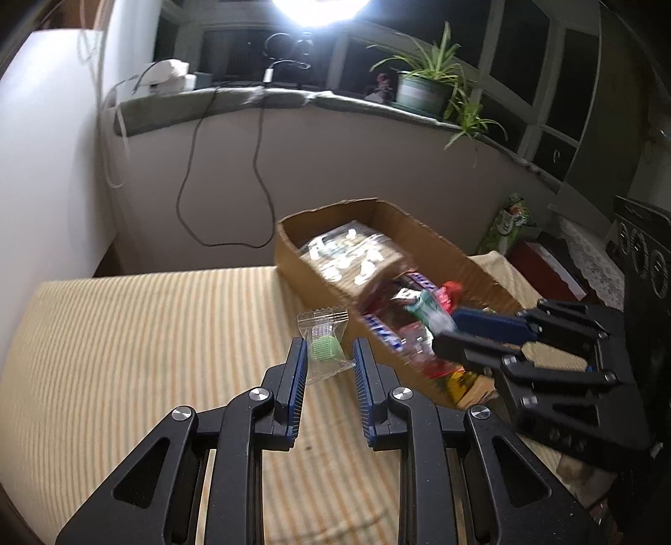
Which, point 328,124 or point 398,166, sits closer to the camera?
point 328,124

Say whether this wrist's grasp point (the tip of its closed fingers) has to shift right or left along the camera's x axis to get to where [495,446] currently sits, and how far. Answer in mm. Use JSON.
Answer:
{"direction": "right", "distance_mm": 49}

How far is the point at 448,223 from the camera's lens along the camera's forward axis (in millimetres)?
755

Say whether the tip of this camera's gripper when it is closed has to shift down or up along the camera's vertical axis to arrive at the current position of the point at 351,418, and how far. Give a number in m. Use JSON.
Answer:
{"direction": "down", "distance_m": 0.078}

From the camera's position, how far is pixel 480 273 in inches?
10.51

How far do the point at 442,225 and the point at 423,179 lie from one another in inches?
7.75

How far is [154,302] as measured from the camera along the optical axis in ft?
0.745

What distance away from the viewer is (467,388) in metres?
0.207

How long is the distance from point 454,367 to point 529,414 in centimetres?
11.3

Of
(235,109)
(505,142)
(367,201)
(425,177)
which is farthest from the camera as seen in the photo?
(505,142)

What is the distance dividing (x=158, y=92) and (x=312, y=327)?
1.871 ft

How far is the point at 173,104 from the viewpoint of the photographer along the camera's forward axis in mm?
349

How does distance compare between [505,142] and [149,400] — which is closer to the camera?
[149,400]

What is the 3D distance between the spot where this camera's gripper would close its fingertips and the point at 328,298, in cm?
8.7

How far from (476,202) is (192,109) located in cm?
82.8

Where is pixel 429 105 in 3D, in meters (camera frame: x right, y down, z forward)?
(0.251, -0.444, 0.517)

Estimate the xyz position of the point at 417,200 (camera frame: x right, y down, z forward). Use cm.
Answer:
(24.0, -21.8, 66.7)

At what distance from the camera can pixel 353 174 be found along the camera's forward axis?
570 millimetres

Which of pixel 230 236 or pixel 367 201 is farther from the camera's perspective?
pixel 230 236

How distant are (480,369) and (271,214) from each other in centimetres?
56.1

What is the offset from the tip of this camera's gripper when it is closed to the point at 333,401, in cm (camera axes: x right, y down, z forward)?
(0.2, 6.7, 6.6)

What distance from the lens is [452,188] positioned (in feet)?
2.180

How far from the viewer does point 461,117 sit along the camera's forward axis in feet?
1.363

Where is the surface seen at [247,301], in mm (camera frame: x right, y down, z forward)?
(-87, 23, 257)

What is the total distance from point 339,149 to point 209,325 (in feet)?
1.518

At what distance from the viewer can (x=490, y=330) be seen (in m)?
0.139

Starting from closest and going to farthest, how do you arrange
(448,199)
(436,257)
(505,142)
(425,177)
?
(436,257), (425,177), (448,199), (505,142)
